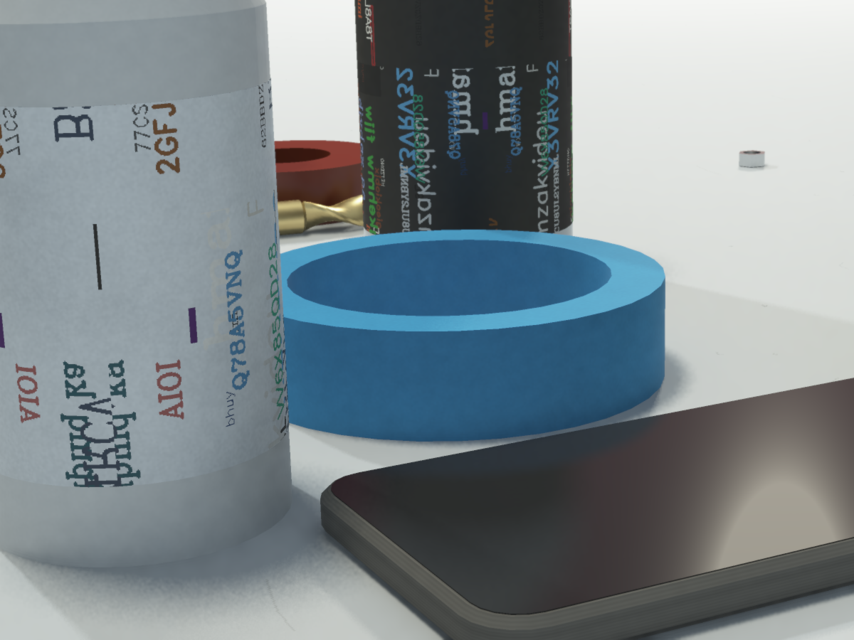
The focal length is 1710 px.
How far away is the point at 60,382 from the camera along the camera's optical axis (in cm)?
29.2

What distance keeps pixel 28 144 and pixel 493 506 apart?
0.10 m

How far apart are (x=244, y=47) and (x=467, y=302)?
16.1 cm

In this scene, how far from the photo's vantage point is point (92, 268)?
286 millimetres

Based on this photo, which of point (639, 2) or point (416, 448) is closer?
point (416, 448)

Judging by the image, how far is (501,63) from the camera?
18.25 inches

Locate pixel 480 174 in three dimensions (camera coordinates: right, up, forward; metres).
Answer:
(0.015, 0.040, 0.470)

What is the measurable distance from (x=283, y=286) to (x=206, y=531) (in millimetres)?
103

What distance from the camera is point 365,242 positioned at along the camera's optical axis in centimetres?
43.9

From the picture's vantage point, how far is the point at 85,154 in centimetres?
28.1

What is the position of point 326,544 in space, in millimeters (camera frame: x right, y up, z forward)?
(-18, -40, 307)

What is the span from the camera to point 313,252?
42.9 centimetres

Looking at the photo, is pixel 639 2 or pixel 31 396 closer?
pixel 31 396

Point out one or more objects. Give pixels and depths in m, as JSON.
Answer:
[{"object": "nut", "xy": [751, 158], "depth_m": 0.660}]

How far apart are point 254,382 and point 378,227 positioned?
187mm

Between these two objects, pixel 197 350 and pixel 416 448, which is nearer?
pixel 197 350

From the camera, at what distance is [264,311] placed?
307 mm

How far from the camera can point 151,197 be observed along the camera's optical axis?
285mm
